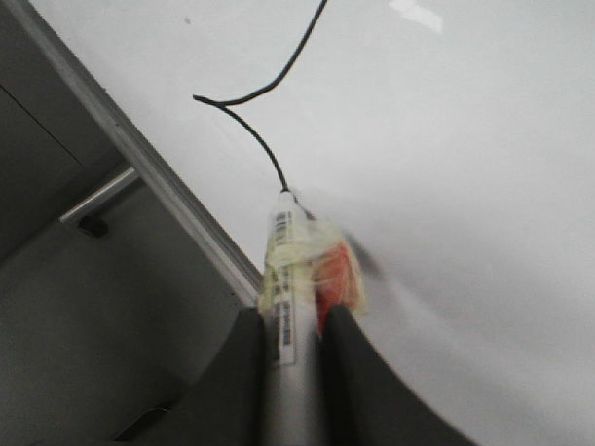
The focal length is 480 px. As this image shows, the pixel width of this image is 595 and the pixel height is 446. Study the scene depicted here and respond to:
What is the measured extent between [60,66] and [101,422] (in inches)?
39.95

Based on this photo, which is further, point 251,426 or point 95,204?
point 95,204

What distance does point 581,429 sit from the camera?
14.3 cm

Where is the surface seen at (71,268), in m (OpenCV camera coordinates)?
(-0.610, 0.122, 1.302)

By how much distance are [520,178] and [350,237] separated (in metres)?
0.067

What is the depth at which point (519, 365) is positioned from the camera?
6.00 inches

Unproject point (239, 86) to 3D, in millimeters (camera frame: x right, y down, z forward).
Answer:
(-26, -61, 211)

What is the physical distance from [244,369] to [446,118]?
106mm

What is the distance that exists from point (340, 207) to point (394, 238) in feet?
0.084

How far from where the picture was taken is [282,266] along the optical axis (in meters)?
0.126

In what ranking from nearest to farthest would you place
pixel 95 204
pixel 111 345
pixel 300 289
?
pixel 300 289
pixel 111 345
pixel 95 204

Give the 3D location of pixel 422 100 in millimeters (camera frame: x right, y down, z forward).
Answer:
(41, -40, 157)

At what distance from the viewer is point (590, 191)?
0.130m

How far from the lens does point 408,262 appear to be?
172 millimetres

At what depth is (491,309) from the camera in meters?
0.155

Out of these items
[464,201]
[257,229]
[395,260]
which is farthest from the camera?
[257,229]

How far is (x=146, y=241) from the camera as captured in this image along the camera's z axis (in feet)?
4.262

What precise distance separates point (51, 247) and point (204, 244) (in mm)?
1262

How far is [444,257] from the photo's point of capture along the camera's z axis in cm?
16.2

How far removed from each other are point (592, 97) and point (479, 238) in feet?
0.165

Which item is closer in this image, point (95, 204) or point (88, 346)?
point (88, 346)

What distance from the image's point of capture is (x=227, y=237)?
23.7 cm
